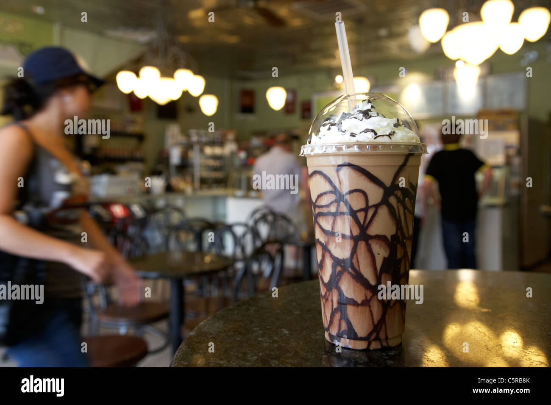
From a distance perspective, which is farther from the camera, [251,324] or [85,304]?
[85,304]

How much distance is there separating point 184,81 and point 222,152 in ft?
15.3

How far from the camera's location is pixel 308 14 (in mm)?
6520

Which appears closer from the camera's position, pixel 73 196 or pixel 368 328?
pixel 368 328

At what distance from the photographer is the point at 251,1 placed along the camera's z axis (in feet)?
18.3

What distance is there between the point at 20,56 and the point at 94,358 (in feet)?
21.2

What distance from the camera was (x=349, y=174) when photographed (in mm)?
770

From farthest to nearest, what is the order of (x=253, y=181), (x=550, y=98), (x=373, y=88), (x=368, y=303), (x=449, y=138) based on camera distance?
(x=373, y=88) → (x=550, y=98) → (x=253, y=181) → (x=449, y=138) → (x=368, y=303)

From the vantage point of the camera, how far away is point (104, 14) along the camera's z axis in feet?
21.9

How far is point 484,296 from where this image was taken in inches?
43.6

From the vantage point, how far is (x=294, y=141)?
29.2 feet

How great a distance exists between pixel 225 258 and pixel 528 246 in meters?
5.67

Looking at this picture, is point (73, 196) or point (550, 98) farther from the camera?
point (550, 98)

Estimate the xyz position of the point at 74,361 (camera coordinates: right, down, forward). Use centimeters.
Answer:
(-65, 52, 148)

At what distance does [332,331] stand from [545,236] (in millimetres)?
8375

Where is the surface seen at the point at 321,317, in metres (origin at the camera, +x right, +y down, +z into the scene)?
(0.10, 0.24, 0.96)

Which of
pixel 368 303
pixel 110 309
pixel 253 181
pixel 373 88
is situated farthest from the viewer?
pixel 373 88

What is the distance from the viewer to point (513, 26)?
3.58m

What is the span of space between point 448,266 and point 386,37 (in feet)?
15.0

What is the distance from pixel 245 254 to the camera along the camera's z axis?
3727 millimetres

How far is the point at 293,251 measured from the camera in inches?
197

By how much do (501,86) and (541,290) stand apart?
8.27 meters
